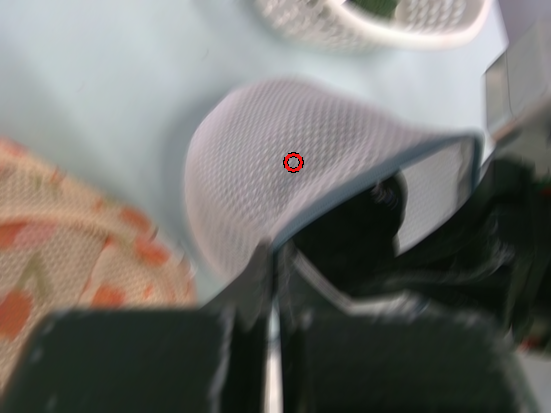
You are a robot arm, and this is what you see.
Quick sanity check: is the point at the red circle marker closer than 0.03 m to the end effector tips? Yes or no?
No.
